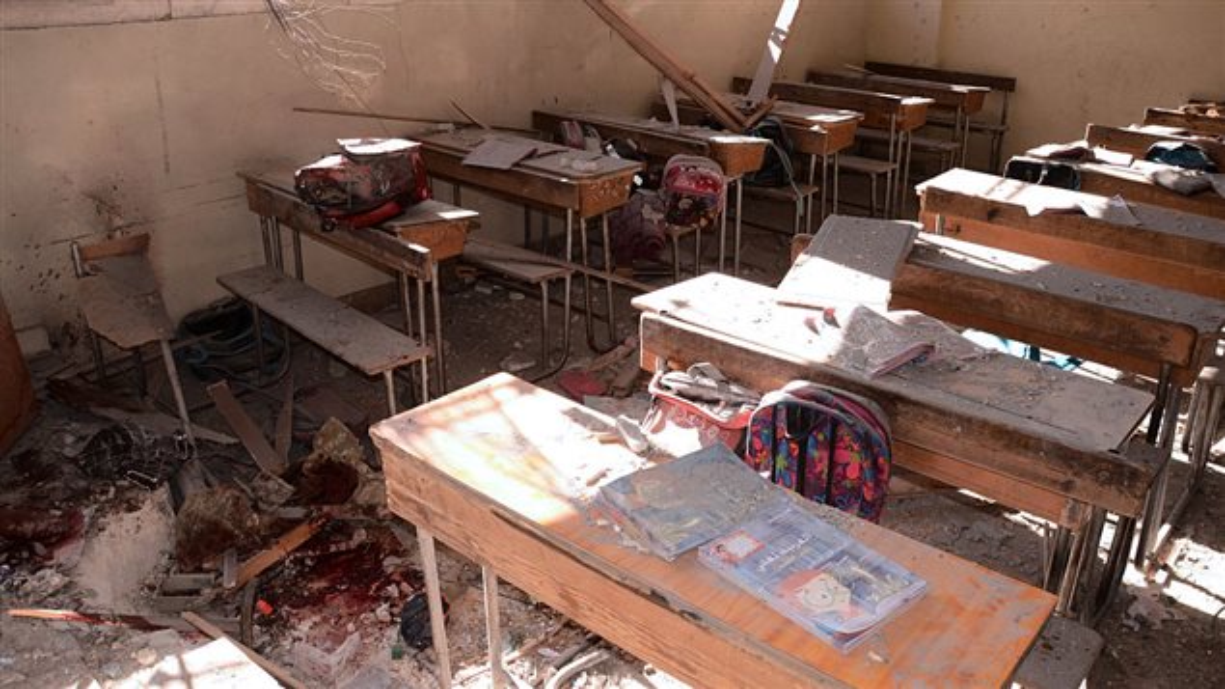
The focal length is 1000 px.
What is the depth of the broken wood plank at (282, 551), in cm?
363.5
